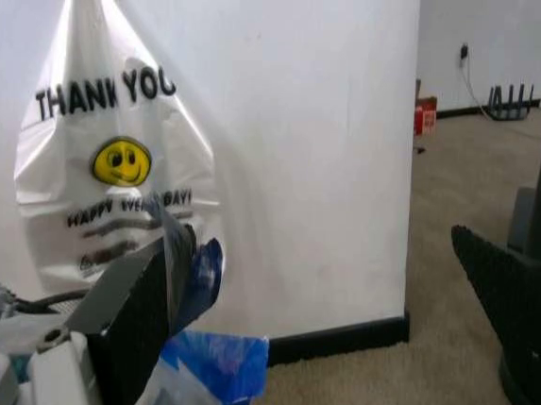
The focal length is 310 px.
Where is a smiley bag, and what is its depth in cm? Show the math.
Location: (110, 141)
Edges: (16, 162), (183, 108)
Size in the image = √((183 - 16)² + (162 - 108)²) = 176 px
Actual size ≈ 25.1 cm
Distance = focal length × actual size / size in the image = 310 × 25.1 / 176 = 44.2 cm
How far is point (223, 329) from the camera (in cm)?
60.1
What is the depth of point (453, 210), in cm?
117.6
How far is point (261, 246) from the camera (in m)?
0.569
